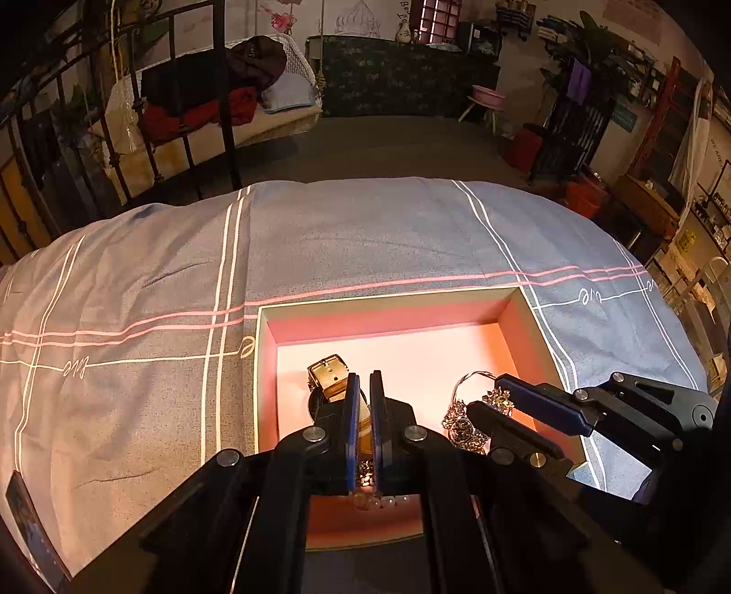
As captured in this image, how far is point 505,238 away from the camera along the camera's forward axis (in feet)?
1.037

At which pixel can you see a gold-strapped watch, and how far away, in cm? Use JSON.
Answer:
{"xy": [330, 377], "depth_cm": 14.4}

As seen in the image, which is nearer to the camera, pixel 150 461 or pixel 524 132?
pixel 150 461

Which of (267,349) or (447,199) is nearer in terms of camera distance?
(267,349)

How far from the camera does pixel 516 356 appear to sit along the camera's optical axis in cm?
21.2

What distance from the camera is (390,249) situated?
285 millimetres

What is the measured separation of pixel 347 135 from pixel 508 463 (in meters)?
2.048

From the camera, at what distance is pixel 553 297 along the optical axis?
269mm

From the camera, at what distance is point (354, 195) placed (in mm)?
343

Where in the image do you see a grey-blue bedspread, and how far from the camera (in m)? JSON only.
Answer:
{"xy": [347, 238], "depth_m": 0.290}

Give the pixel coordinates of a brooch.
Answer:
(462, 423)

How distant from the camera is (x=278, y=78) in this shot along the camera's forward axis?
3.419ft

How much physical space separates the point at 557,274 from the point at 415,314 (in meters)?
0.219

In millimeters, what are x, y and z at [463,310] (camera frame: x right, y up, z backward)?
(80, -2, -218)

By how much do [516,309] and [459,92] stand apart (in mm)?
2883

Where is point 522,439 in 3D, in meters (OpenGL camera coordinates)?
(0.067, -0.056, -0.097)

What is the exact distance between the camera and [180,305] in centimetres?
23.4

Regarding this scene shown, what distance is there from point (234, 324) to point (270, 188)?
0.200m

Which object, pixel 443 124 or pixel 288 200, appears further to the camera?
pixel 443 124

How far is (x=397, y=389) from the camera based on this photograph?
201 millimetres
